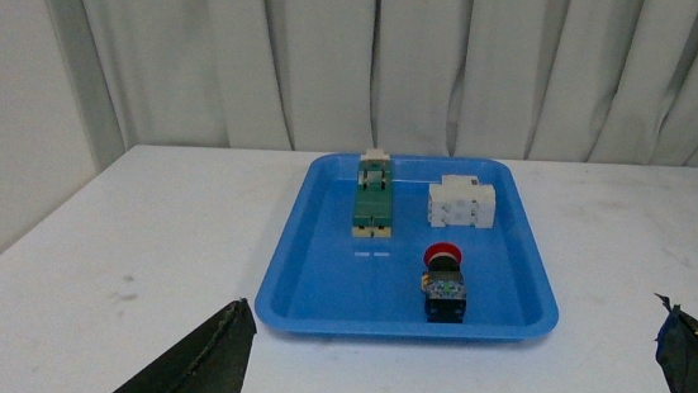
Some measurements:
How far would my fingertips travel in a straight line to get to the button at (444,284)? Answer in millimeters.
about 356 mm
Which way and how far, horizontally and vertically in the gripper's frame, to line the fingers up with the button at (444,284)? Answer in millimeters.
right by 27 mm, then down by 223 mm
